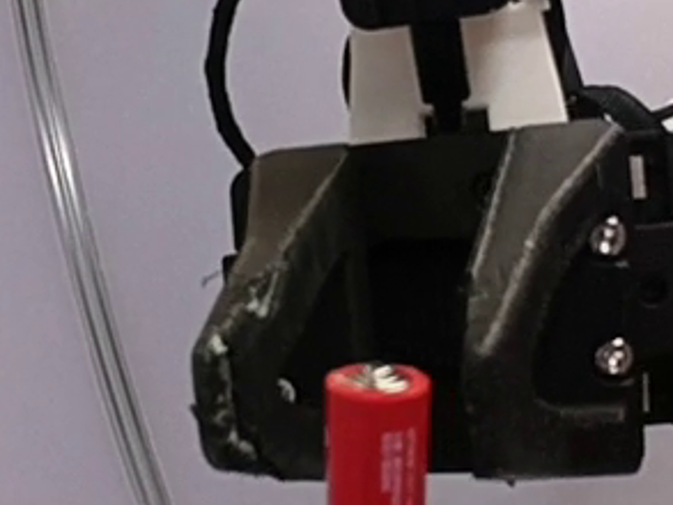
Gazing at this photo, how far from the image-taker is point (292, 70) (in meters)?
0.819

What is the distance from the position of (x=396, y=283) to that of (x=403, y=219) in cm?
1.3

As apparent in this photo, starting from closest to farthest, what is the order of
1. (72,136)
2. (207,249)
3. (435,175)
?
(435,175) < (207,249) < (72,136)

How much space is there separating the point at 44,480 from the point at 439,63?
80.4 cm

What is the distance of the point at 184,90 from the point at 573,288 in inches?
31.34

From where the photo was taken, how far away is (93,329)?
972 mm

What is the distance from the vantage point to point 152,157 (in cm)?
91.4

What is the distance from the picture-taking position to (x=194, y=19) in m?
0.862

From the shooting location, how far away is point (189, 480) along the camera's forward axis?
0.969 m

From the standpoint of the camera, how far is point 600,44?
679 mm

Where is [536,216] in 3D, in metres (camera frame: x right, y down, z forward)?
(0.029, -0.005, 0.112)

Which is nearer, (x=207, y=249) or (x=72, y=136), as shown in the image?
(x=207, y=249)

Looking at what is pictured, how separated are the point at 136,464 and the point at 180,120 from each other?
0.446 meters

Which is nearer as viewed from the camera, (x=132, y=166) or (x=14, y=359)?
(x=14, y=359)

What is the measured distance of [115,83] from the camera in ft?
3.032

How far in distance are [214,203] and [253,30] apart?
19.9 centimetres

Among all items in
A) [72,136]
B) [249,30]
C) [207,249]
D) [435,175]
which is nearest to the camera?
[435,175]

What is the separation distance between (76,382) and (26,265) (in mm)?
157

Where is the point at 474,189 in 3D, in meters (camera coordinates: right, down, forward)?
(0.026, -0.012, 0.147)

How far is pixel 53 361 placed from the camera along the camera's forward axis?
2.994ft

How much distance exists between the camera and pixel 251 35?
0.834m

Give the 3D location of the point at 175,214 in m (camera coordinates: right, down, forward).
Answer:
(-0.190, -0.043, 0.912)

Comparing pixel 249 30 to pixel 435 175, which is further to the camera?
pixel 249 30
